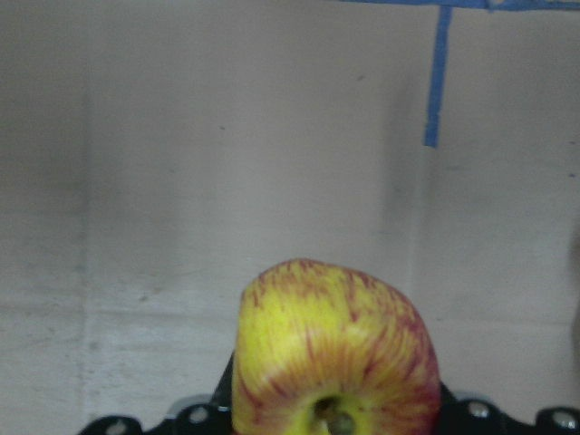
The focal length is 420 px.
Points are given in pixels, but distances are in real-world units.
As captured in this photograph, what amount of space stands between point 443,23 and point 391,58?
0.044 metres

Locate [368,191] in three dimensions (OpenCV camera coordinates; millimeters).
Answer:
(57, -20, 309)

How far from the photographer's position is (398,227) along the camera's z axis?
31.2 centimetres

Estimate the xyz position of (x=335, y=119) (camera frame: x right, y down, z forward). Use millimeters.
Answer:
(32, -72, 304)

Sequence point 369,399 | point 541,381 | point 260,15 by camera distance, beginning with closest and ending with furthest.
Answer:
point 369,399, point 260,15, point 541,381

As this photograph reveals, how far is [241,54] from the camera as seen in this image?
0.299 meters

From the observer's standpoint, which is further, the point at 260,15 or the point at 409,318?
the point at 260,15

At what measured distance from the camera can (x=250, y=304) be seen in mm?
124

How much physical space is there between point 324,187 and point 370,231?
4.7cm

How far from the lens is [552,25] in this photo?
0.298 m

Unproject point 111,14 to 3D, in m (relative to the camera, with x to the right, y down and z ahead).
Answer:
(-0.127, -0.144, 0.295)

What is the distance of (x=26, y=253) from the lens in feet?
1.024

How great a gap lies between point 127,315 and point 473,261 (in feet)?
0.864

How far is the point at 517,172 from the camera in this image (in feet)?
1.012

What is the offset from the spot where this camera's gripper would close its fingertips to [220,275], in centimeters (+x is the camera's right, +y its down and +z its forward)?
(-6.5, -1.5, 15.5)

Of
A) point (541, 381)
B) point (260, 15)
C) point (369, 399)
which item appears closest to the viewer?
point (369, 399)

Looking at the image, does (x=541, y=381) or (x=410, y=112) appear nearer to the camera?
(x=410, y=112)

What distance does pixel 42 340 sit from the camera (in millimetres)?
318

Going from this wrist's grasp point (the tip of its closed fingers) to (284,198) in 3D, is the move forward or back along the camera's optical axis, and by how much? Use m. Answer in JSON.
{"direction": "forward", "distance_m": 0.149}

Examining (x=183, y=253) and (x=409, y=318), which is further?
(x=183, y=253)

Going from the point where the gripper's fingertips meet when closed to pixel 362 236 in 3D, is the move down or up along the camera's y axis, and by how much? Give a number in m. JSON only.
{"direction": "up", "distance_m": 0.044}

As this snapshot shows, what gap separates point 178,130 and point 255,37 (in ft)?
0.281

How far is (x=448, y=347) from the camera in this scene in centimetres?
32.2

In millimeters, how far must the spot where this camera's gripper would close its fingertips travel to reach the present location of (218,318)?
172

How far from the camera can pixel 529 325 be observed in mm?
321

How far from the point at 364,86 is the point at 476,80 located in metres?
0.080

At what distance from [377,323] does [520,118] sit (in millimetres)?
257
